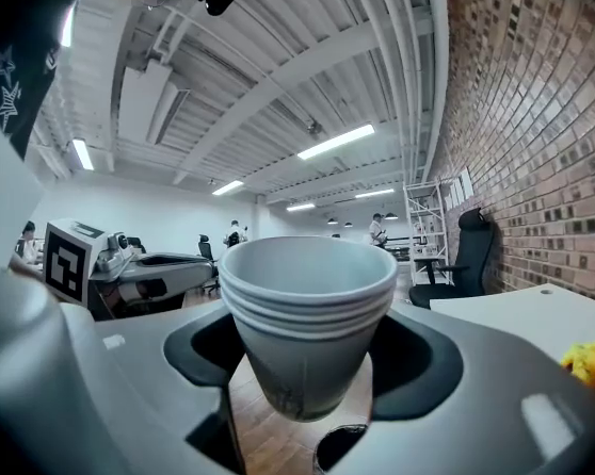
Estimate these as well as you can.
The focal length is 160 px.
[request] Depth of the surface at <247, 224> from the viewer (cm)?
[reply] 525.8 centimetres
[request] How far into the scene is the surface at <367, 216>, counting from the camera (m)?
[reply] 4.678 metres
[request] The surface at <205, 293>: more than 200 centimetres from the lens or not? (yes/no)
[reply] yes
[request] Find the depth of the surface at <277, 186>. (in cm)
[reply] 498.3 centimetres
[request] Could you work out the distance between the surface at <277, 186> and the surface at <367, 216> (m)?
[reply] 2.988 metres
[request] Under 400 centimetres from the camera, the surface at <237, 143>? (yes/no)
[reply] yes
